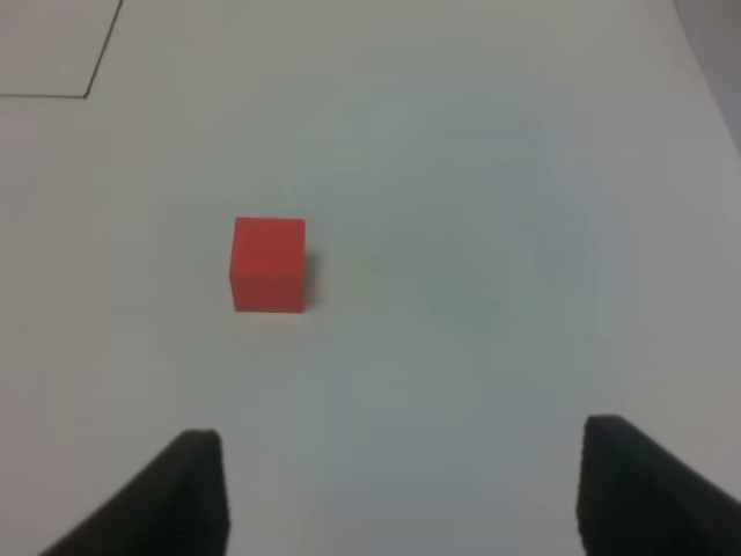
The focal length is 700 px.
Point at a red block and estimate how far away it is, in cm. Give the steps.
Location: (266, 271)
Edges: (266, 312), (268, 218)
Span in the image = √((268 - 266)² + (312 - 218)²) = 94 px
Physical span ≈ 5.4 cm
Depth = focal length · physical span / span in the image = 700 · 5.4 / 94 = 40.2 cm
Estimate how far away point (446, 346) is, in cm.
40.8
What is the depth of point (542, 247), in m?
0.462
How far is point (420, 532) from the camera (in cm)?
34.1
